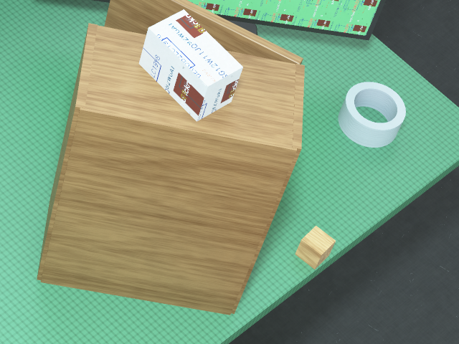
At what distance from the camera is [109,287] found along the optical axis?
2388 mm

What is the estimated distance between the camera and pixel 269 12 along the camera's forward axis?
267.5 centimetres

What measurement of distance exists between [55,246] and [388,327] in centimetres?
109.7

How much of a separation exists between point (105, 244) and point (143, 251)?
2.17 inches

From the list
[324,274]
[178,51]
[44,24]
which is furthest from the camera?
[324,274]

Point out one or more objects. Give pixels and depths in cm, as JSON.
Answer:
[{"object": "box", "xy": [190, 64], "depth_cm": 206.6}]

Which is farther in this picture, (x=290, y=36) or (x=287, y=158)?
(x=290, y=36)

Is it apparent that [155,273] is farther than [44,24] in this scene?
No

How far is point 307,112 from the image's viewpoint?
8.908 ft

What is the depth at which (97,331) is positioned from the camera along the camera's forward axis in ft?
7.731

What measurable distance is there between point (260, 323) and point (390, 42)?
2.907ft

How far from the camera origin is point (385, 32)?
3.746 metres

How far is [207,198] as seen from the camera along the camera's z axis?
220.6 centimetres

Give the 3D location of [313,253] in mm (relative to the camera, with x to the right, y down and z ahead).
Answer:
(131, 127, 2494)

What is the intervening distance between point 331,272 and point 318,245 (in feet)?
2.602

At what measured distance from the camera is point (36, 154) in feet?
8.312

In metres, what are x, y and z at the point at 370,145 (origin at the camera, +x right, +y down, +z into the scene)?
(0.238, -0.044, 2.695)

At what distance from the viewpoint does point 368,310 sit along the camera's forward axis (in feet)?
10.630
